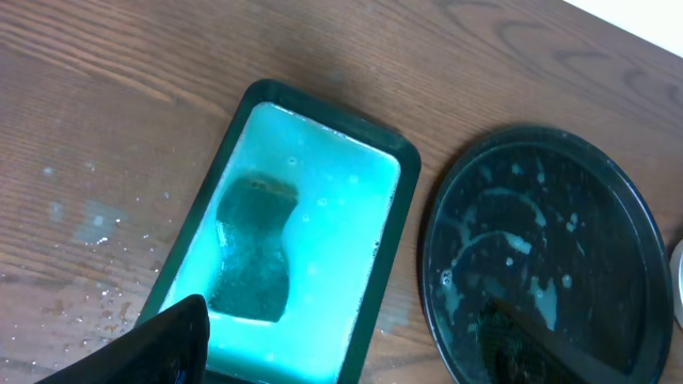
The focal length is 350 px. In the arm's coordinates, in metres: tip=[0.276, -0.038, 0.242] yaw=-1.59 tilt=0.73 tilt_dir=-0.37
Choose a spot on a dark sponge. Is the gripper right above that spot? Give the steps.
Dark sponge: pixel (256, 251)
Spot straight below the gripper: (267, 284)
Offset right in the image ≈ -0.011 m
Offset up in the image ≈ 0.029 m
Image right, in the arm's axes = (cos(yaw), sin(yaw)) = (cos(-1.59), sin(-1.59)) = (-0.019, -1.000)
Image up, in the arm's axes = (-sin(yaw), cos(yaw)) = (1.000, -0.019)
Move = offset right · image right + offset up · image up = -0.011 · (-0.019, -1.000) + 0.029 · (1.000, -0.019) = (0.029, 0.010) m
Goal = tip + move = (0.276, -0.038) + (0.029, 0.010) = (0.305, -0.028) m
Distance to move = √(0.029² + 0.010²) = 0.031 m
Lined up (within 0.02 m)? 0.031 ≥ 0.02, so no
